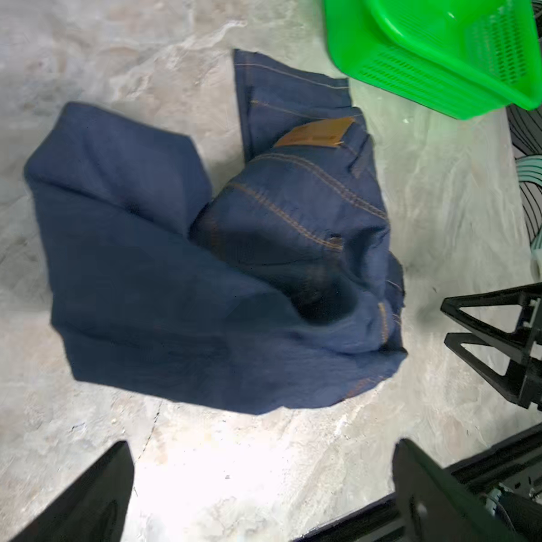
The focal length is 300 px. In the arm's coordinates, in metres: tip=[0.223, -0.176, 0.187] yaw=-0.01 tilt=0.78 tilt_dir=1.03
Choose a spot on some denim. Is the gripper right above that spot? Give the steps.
Denim: pixel (228, 301)
Going straight down, the gripper lands at: (197, 410)
Gap right in the image ≈ 0.005 m
Gap up in the image ≈ 0.049 m
Image right, in the arm's axes = (cos(yaw), sin(yaw)) = (cos(-0.01), sin(-0.01)) = (1.000, -0.010)
Image up, in the arm's axes = (-sin(yaw), cos(yaw)) = (0.010, 1.000)
Move = gap right × image right + gap up × image up = 0.005 × (1.000, -0.010) + 0.049 × (0.010, 1.000) = (0.005, 0.049) m
New position = tip + move = (0.223, -0.176) + (0.005, 0.049) = (0.228, -0.127) m
Distance to move = √(0.005² + 0.049²) = 0.049 m
Lined up (within 0.02 m)? 0.049 ≥ 0.02, so no
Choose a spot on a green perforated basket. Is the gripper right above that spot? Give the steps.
Green perforated basket: pixel (409, 57)
Going straight down, the gripper lands at: (197, 410)
Gap right in the image ≈ 0.247 m
Gap up in the image ≈ 0.336 m
Image right, in the arm's axes = (cos(yaw), sin(yaw)) = (cos(-0.01), sin(-0.01)) = (1.000, -0.010)
Image up, in the arm's axes = (-sin(yaw), cos(yaw)) = (0.010, 1.000)
Move = gap right × image right + gap up × image up = 0.247 × (1.000, -0.010) + 0.336 × (0.010, 1.000) = (0.250, 0.334) m
New position = tip + move = (0.223, -0.176) + (0.250, 0.334) = (0.473, 0.158) m
Distance to move = √(0.250² + 0.334²) = 0.417 m
Lined up (within 0.02 m)? 0.417 ≥ 0.02, so no
